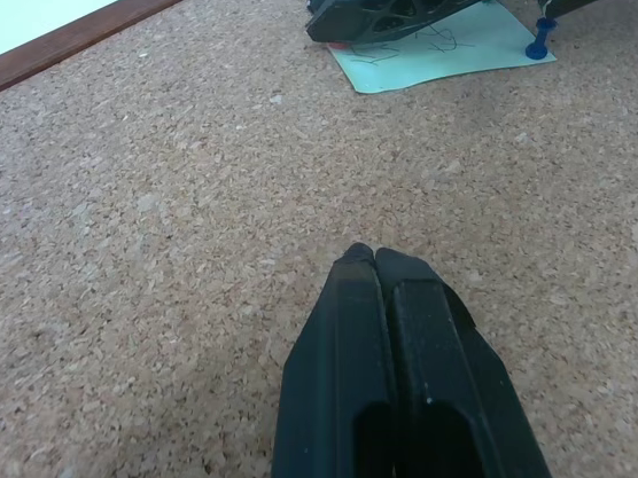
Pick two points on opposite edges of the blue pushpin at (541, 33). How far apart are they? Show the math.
True span ≈ 1.3 cm
Endpoints: (534, 58), (546, 18)
Span in pixels = √((546 − 534)² + (58 − 18)²) = 42 px
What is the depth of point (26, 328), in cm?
10.0
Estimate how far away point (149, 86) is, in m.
0.15
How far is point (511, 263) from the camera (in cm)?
10.9
